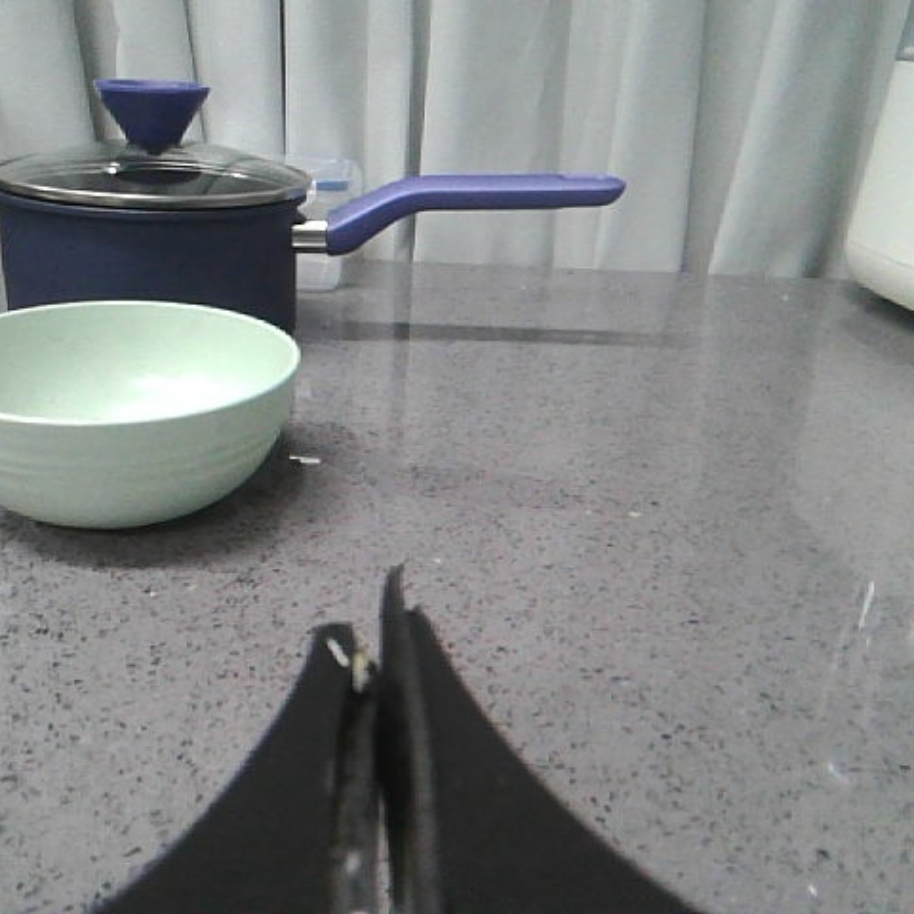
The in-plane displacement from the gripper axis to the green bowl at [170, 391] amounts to 3.2 inches to the left and 2.0 inches down.
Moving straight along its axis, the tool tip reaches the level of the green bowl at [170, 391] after 11.1 inches.
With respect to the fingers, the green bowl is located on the left.
